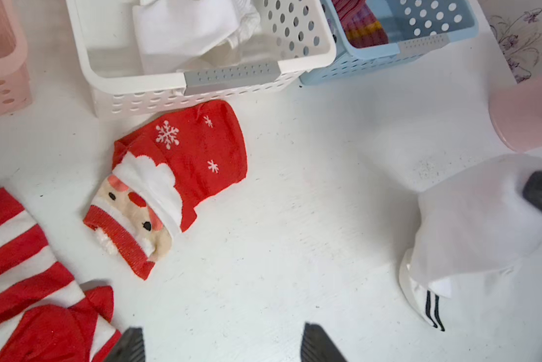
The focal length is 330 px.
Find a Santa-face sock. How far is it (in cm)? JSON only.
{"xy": [180, 158], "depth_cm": 28.8}
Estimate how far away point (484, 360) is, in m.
0.37
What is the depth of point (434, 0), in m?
0.41
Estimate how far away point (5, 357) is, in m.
0.20
